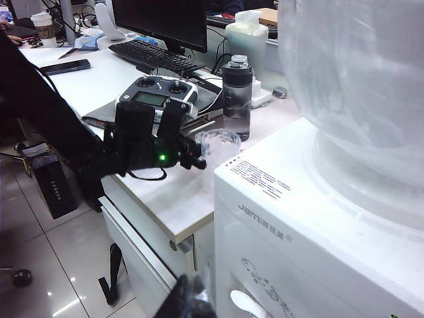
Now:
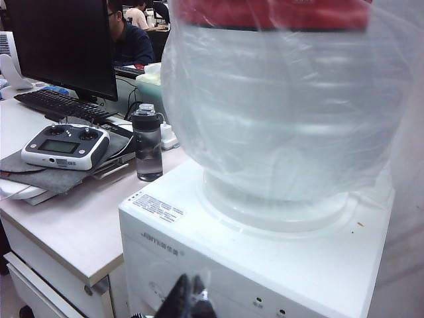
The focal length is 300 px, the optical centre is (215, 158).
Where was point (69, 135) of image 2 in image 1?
[160, 87]
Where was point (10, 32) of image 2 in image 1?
out of view
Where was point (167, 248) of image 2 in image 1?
[270, 228]
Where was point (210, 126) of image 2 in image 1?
[360, 80]
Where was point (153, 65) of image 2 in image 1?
[244, 12]
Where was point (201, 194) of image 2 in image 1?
[311, 167]
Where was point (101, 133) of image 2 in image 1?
[190, 87]
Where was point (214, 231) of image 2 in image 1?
[333, 217]
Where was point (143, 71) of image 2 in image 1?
[233, 20]
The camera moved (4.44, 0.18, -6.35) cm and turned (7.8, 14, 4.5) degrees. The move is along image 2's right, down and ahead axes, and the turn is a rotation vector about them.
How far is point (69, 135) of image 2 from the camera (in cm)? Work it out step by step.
In image 1: (160, 87)
Lens distortion: small
Corrected for the turn = (160, 87) rotated by (-7.8, -14, -4.5) degrees = (77, 133)
Shift in x = 77 - 69 = 8 px, too small to triangulate
Depth ≈ 76.8 cm
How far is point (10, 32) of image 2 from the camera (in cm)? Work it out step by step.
In image 1: out of view, so can't triangulate
Depth ≈ 118.9 cm
